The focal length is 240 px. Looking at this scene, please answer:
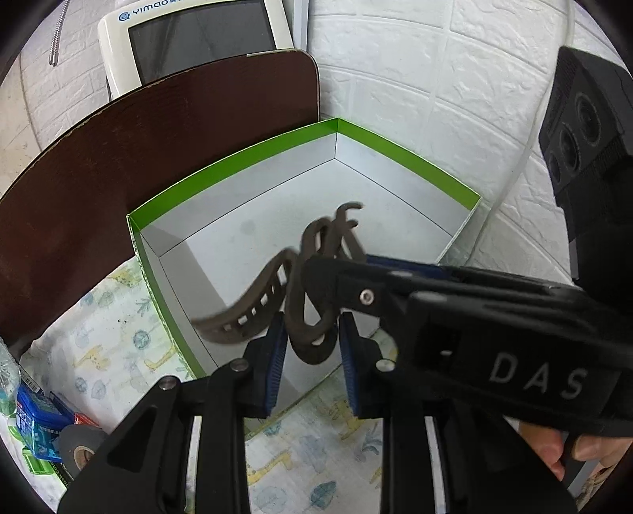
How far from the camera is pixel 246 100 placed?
0.17 m

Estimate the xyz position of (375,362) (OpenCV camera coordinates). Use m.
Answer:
(0.021, 0.035, 0.079)

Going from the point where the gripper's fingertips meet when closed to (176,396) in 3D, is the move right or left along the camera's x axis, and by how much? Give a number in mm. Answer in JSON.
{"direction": "left", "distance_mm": 45}

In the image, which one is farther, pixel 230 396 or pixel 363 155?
pixel 363 155

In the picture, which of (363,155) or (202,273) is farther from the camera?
(363,155)

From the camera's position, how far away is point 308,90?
0.644 ft

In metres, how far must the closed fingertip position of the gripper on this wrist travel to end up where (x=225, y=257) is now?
0.13

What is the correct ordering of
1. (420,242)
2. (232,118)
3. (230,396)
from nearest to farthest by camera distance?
(230,396) → (232,118) → (420,242)

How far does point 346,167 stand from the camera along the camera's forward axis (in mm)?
302

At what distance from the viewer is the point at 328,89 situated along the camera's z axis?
0.25 meters

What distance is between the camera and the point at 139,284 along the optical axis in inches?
7.93

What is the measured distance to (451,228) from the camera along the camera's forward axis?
0.22m

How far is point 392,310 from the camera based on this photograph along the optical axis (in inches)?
2.73

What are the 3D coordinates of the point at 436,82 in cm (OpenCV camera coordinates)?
(10.5, -15.5, 14.8)

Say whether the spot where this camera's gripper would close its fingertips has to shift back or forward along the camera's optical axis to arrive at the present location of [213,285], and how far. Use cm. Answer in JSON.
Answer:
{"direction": "forward", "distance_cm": 7.6}

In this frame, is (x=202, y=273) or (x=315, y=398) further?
(x=202, y=273)

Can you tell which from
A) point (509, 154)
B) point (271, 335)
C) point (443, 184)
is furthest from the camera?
point (443, 184)

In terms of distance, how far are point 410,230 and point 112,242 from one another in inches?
11.93

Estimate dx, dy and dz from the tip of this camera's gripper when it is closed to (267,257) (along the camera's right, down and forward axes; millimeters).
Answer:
(-45, -39, 96)

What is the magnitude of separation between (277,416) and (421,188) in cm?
24.1

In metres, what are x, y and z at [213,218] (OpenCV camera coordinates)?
(-0.104, -0.044, 0.230)

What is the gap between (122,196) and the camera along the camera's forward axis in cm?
15.0

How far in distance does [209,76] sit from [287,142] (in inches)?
4.43

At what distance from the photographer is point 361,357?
8.2cm

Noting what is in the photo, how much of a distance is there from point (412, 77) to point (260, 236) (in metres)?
0.22

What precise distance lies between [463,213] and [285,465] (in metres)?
0.26

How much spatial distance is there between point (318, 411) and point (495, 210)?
0.731ft
